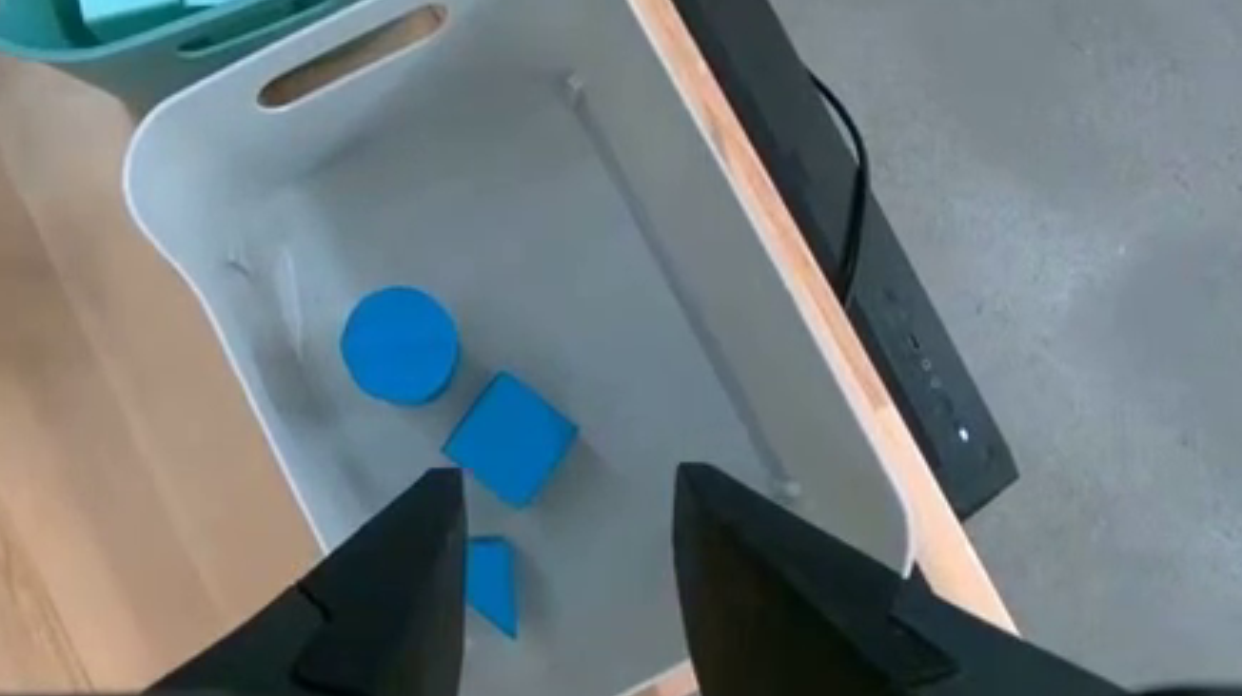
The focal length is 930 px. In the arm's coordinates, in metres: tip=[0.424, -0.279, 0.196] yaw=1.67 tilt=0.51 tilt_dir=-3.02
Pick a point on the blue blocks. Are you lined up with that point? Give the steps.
Blue blocks: at (481, 417)
Spot straight below the gripper: (532, 489)
Gap right in the image: about -0.015 m
Gap up in the image: about 0.022 m
Image right, in the arm's axes = (cos(yaw), sin(yaw)) = (cos(1.67), sin(1.67)) = (-0.099, 0.995)
Image up, in the arm's axes = (-sin(yaw), cos(yaw)) = (-0.995, -0.099)
Move = gap right * image right + gap up * image up = -0.015 * (-0.099, 0.995) + 0.022 * (-0.995, -0.099) = (-0.020, -0.017) m
New position = tip + move = (0.424, -0.279) + (-0.020, -0.017) = (0.404, -0.296) m
Distance to move = sqrt((-0.020)^2 + (-0.017)^2) = 0.026 m
Lined up (within 0.02 m)? 0.026 >= 0.02, so no
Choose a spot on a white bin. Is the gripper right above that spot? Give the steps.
White bin: at (204, 144)
Spot straight below the gripper: (532, 489)
Gap right in the image: about -0.092 m
Gap up in the image: about 0.095 m
Image right, in the arm's axes = (cos(yaw), sin(yaw)) = (cos(1.67), sin(1.67)) = (-0.099, 0.995)
Image up, in the arm's axes = (-sin(yaw), cos(yaw)) = (-0.995, -0.099)
Move = gap right * image right + gap up * image up = -0.092 * (-0.099, 0.995) + 0.095 * (-0.995, -0.099) = (-0.085, -0.101) m
New position = tip + move = (0.424, -0.279) + (-0.085, -0.101) = (0.339, -0.380) m
Distance to move = sqrt((-0.085)^2 + (-0.101)^2) = 0.132 m
Lined up (within 0.02 m)? 0.132 >= 0.02, so no
